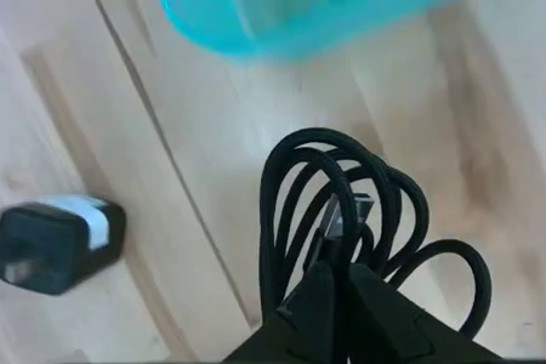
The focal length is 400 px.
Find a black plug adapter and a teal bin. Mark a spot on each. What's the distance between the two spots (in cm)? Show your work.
Black plug adapter: pixel (60, 231), depth: about 14.9 cm
Teal bin: pixel (243, 28), depth: about 16.3 cm
Offset in the image plane: about 10.7 cm
Depth offset = 16.3 - 14.9 = 1.4 cm
Distance = sqrt(offset in the image plane^2 + depth offset^2) = sqrt(10.7^2 + 1.4^2) = 10.8 cm
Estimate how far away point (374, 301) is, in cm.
8.0
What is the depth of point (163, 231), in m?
0.184
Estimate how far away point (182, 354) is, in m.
0.195
